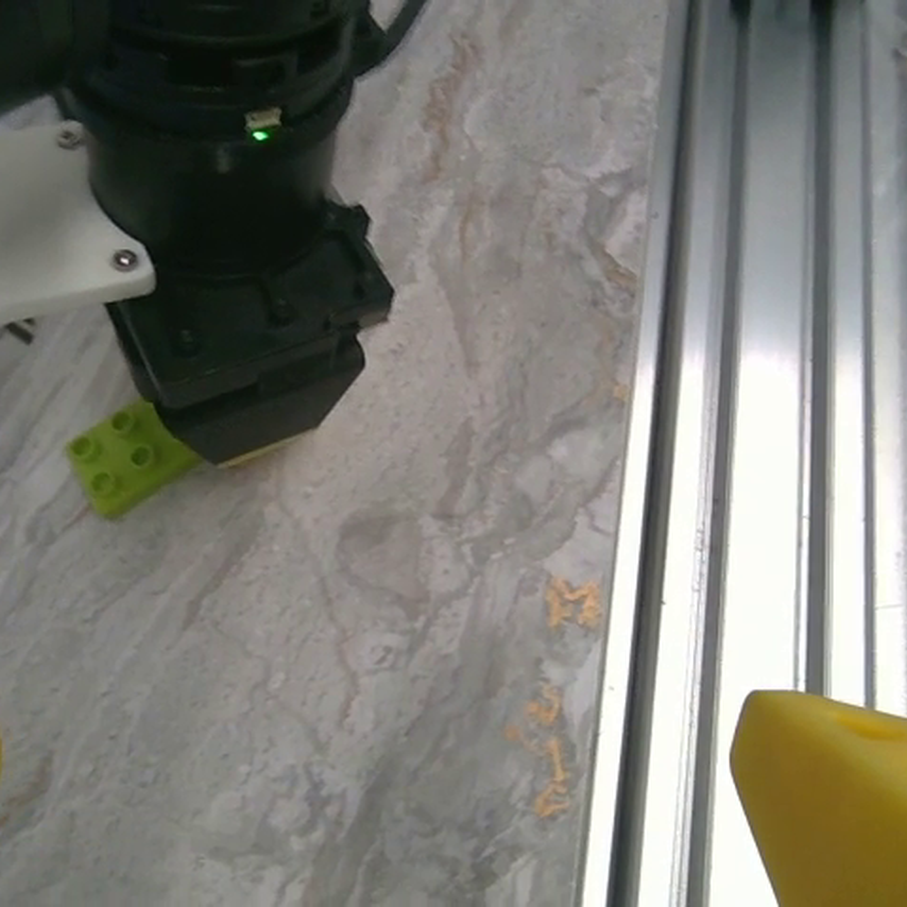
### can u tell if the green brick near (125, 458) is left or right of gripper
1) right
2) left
2

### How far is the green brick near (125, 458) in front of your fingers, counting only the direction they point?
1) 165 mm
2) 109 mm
1

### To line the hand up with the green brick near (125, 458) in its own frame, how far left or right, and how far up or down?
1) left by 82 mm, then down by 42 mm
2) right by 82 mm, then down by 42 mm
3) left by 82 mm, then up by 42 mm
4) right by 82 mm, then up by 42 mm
1

